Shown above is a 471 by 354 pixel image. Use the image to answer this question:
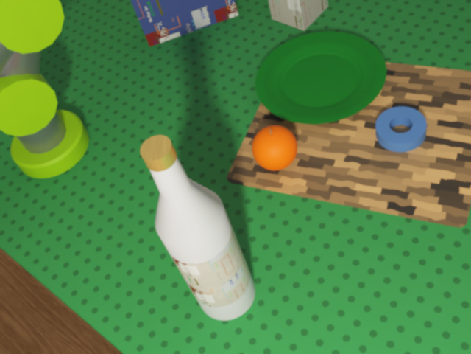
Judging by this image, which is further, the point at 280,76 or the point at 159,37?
the point at 159,37

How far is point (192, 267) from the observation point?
0.648m

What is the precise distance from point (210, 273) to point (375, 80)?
44.9 centimetres

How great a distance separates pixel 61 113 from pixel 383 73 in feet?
1.753

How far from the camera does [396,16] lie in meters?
1.030

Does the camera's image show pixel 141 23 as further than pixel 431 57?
Yes

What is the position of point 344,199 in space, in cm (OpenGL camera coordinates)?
(15.1, -3.1, -82.8)

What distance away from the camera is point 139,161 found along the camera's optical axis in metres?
0.952

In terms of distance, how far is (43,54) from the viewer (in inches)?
46.31

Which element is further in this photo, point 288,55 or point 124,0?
point 124,0

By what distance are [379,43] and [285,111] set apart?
0.214m

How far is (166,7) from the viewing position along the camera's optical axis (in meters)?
1.068

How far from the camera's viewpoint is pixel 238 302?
2.406ft

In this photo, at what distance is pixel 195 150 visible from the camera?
37.08 inches

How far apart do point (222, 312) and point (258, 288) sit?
0.063m

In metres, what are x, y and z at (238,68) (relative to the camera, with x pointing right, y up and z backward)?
(0.006, 0.187, -1.034)

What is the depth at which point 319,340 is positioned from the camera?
0.717 m
